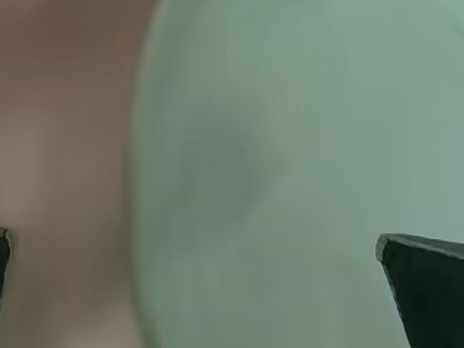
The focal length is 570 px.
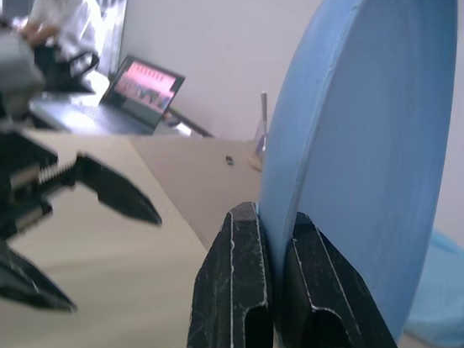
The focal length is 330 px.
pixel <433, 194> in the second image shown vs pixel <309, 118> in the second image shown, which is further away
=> pixel <433, 194> in the second image shown
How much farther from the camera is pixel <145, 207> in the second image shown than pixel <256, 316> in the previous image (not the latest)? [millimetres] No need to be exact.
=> 100 mm
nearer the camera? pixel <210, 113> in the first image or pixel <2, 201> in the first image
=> pixel <2, 201> in the first image
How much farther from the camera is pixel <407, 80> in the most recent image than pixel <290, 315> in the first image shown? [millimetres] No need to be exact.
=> 45 mm
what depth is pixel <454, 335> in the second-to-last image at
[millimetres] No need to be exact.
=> around 88 mm
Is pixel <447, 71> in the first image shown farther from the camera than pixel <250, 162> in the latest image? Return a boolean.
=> false
